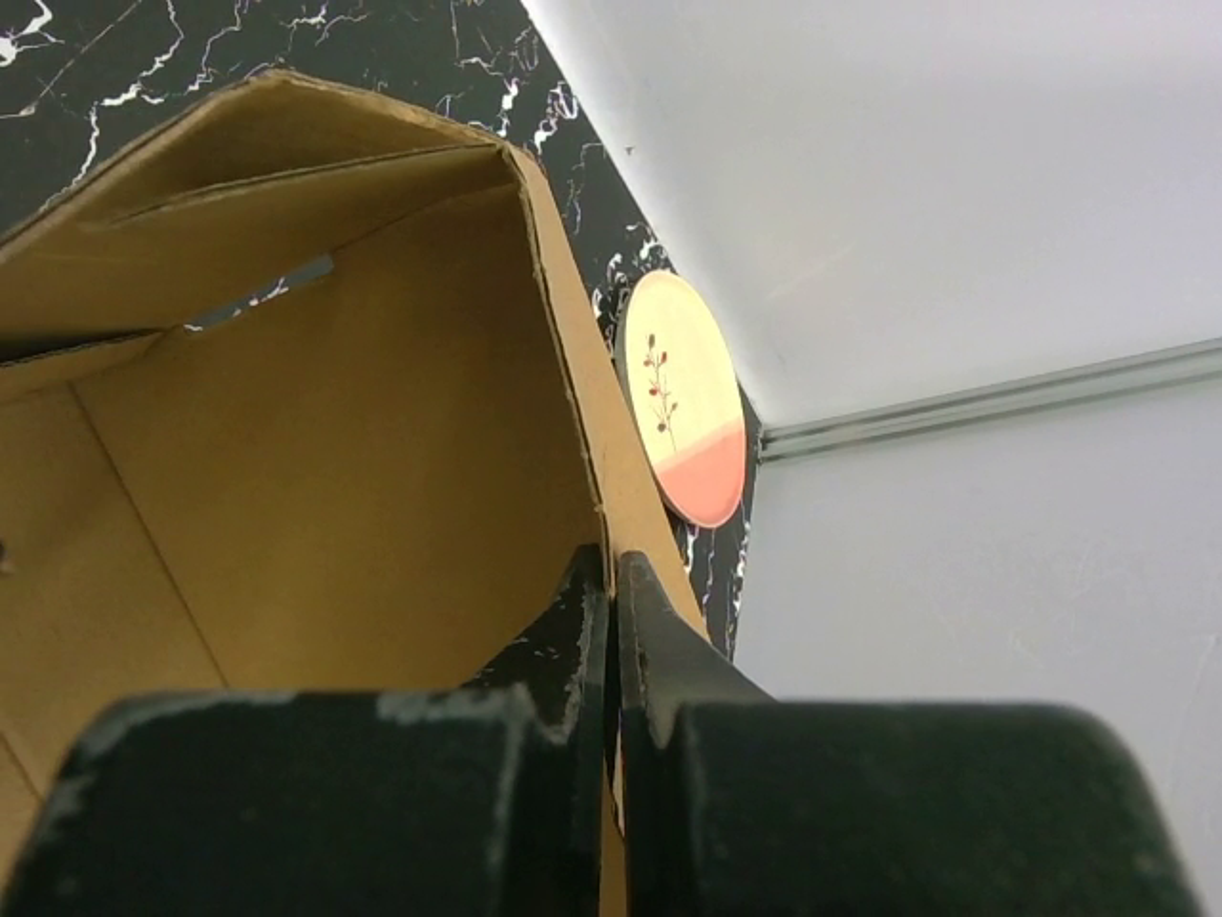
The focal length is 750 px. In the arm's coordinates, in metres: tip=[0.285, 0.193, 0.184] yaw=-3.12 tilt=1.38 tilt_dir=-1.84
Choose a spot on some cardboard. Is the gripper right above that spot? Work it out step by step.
Cardboard: pixel (337, 488)
Going straight down, the gripper lands at: (318, 611)
Offset right in the picture ≈ -0.011 m (measured in the arm's xy plane; from this camera angle, the point appears right of the landing spot)
Offset up in the picture ≈ 0.028 m
Picture right, in the arm's axes = (cos(yaw), sin(yaw)) = (cos(-3.12), sin(-3.12)) = (-1.000, -0.022)
Picture up, in the arm's axes = (-sin(yaw), cos(yaw)) = (0.022, -1.000)
Move = offset right · picture right + offset up · picture up = -0.011 · (-1.000, -0.022) + 0.028 · (0.022, -1.000) = (0.012, -0.028) m
Target = tip + move = (0.285, 0.193) + (0.012, -0.028) = (0.297, 0.165) m
Length of the move = √(0.012² + (-0.028)²) = 0.030 m
Lined up (within 0.02 m)? 0.030 ≥ 0.02, so no
